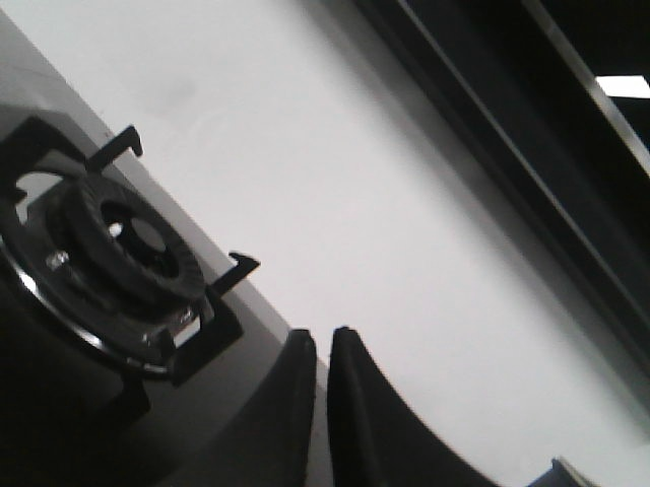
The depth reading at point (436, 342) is 64.1 cm.
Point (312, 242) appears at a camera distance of 62.1 cm.
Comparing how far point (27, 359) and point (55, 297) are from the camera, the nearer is point (27, 359).
